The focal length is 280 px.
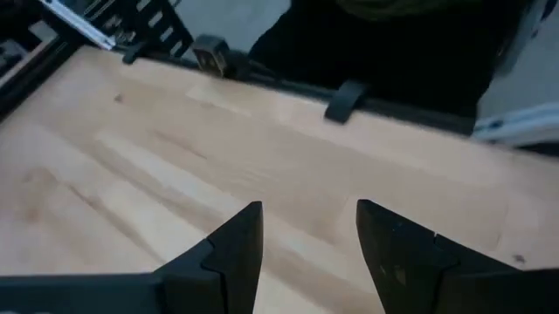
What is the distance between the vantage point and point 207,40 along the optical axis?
1.181 ft

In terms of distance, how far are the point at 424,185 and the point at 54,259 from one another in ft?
1.313

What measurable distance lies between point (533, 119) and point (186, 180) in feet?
1.039

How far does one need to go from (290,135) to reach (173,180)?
0.475ft

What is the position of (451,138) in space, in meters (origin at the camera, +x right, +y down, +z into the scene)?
(0.150, -0.019, 0.249)

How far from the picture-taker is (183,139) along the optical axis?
0.355 meters

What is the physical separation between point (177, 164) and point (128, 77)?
0.826 feet

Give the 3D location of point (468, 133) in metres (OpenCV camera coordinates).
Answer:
(0.161, -0.023, 0.243)

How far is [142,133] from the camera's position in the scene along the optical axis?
390 mm

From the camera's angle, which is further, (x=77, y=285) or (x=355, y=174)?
(x=355, y=174)

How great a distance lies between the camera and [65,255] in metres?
0.320

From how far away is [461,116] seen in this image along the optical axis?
258 mm

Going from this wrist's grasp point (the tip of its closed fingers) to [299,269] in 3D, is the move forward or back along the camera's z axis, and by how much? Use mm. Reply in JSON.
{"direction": "forward", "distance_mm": 122}

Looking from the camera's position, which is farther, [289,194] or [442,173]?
[289,194]

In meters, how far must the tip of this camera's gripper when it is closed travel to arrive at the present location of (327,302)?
0.138

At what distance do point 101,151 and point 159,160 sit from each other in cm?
11.6

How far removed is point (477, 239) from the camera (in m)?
0.203

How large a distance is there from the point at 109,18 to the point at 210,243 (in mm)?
746

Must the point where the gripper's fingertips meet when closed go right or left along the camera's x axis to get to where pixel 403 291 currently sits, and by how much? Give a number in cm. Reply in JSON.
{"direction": "right", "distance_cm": 2.2}

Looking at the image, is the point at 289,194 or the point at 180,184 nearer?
the point at 289,194

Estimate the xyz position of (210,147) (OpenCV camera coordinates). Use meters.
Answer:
(-0.084, -0.015, 0.334)

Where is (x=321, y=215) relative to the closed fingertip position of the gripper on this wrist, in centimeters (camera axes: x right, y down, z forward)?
(2.5, 2.9, 14.0)

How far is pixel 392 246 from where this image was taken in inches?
3.06

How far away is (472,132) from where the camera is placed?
0.790 feet

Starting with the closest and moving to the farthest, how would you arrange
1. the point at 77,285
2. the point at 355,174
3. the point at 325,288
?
1. the point at 77,285
2. the point at 325,288
3. the point at 355,174

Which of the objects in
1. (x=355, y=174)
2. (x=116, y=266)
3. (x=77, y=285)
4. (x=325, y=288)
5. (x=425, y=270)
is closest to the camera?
(x=77, y=285)

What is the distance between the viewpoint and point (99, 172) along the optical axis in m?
0.377
